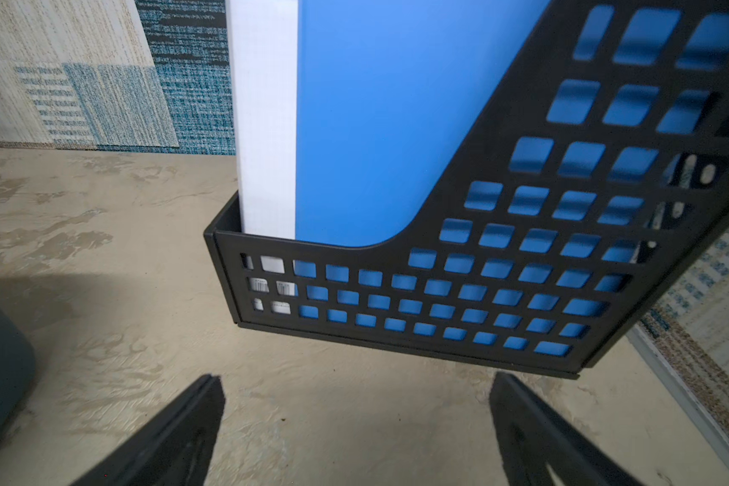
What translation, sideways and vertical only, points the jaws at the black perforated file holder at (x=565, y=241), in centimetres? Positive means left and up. (-10.4, 1.9)
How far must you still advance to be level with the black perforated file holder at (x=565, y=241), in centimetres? 6.3
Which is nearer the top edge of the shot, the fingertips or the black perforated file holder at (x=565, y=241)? the black perforated file holder at (x=565, y=241)
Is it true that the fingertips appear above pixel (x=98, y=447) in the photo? yes
